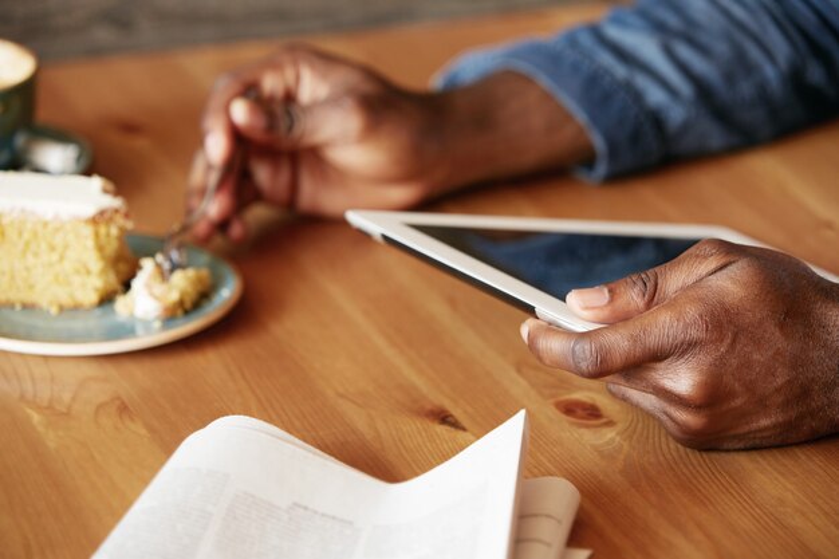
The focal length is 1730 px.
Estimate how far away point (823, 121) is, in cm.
99.2
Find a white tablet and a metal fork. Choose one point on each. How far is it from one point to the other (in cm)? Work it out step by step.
White tablet: at (539, 251), depth ≈ 78.0 cm
Metal fork: at (192, 217), depth ≈ 84.8 cm
Offset in the image plane ≈ 16.6 cm
Depth offset = 84.8 - 78.0 = 6.8 cm
Total distance = √(offset in the image plane² + depth offset²) = √(16.6² + 6.8²) = 17.9 cm
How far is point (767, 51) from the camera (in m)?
0.962
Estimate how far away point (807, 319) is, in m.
0.709
